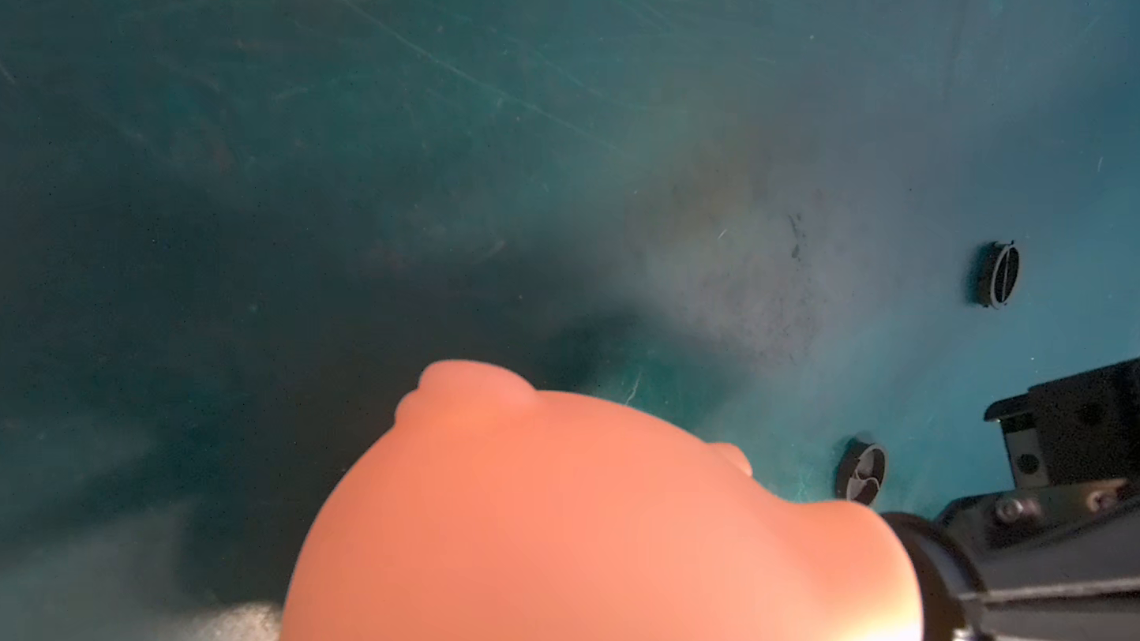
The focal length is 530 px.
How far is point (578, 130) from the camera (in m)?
0.148
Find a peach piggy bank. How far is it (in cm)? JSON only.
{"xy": [582, 637], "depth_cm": 7.5}
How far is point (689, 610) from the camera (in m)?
0.076
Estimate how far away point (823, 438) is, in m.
0.252
